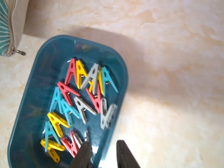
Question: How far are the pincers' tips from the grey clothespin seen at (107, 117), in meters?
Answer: 0.107

